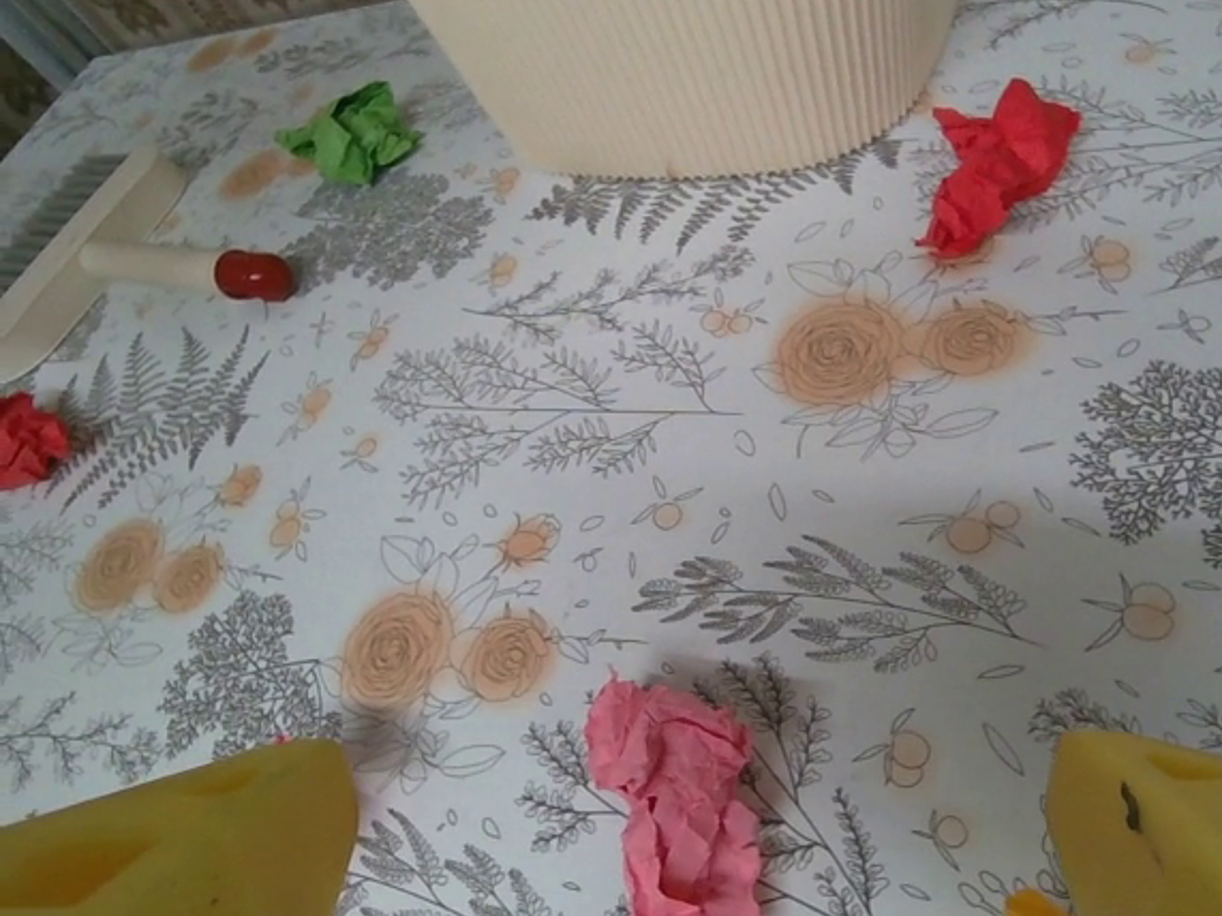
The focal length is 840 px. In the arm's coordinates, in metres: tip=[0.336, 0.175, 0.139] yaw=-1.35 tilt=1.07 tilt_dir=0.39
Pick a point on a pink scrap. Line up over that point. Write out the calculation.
Pink scrap: pixel (673, 752)
Where the gripper would land: (867, 904)
Offset right in the image ~ -0.039 m
Offset up in the image ~ 0.032 m
Image right, in the arm's axes = (cos(yaw), sin(yaw)) = (cos(-1.35), sin(-1.35)) = (0.219, -0.976)
Image up, in the arm's axes = (-sin(yaw), cos(yaw)) = (0.976, 0.219)
Move = offset right * image right + offset up * image up = -0.039 * (0.219, -0.976) + 0.032 * (0.976, 0.219) = (0.023, 0.045) m
Goal = tip + move = (0.336, 0.175) + (0.023, 0.045) = (0.359, 0.220) m
Distance to move = sqrt(0.023**2 + 0.045**2) = 0.051 m
Lined up before moving (within 0.02 m)? 0.051 >= 0.02, so no
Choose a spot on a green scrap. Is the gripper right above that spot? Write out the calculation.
Green scrap: pixel (354, 138)
Where the gripper would land: (867, 904)
Offset right in the image ~ -0.199 m
Offset up in the image ~ 0.339 m
Image right, in the arm's axes = (cos(yaw), sin(yaw)) = (cos(-1.35), sin(-1.35)) = (0.219, -0.976)
Image up, in the arm's axes = (-sin(yaw), cos(yaw)) = (0.976, 0.219)
Move = offset right * image right + offset up * image up = -0.199 * (0.219, -0.976) + 0.339 * (0.976, 0.219) = (0.287, 0.268) m
Goal = tip + move = (0.336, 0.175) + (0.287, 0.268) = (0.623, 0.443) m
Distance to move = sqrt(0.287**2 + 0.268**2) = 0.393 m
Lined up (within 0.02 m)? 0.393 >= 0.02, so no
